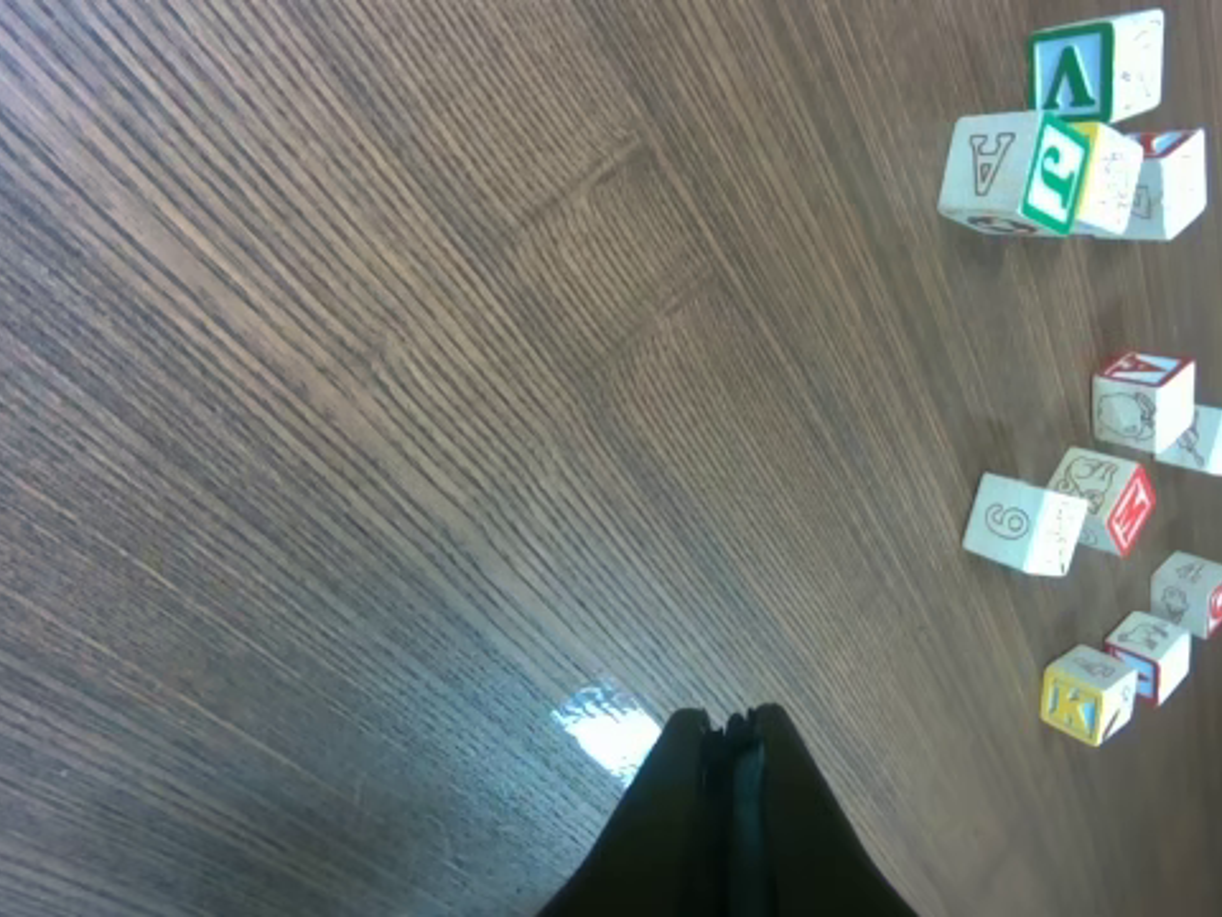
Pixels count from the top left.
the pale cube near (1085, 701) grip opening:
4.2 centimetres
the white cube near (1024, 526) breadth:
3.7 centimetres
estimated depth of the white cube near (1024, 526):
29.3 centimetres
